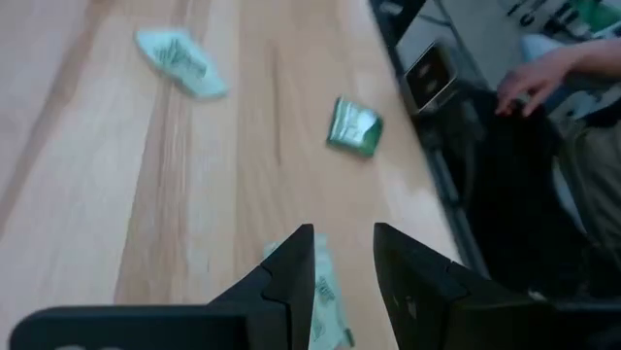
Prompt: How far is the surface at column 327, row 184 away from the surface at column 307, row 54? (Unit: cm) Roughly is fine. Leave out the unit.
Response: 14

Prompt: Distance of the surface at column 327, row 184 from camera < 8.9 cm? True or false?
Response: false

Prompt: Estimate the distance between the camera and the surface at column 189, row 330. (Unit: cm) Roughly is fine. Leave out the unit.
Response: 4

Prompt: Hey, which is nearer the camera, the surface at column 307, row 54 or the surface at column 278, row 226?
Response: surface at column 278, row 226

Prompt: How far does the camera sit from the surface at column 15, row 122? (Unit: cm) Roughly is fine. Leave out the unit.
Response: 15

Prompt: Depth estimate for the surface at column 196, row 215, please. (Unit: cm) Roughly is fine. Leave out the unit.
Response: 16

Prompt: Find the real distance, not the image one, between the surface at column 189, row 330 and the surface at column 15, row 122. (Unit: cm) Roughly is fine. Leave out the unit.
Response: 18

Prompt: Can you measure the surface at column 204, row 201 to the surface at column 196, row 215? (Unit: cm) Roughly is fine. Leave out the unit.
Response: 1

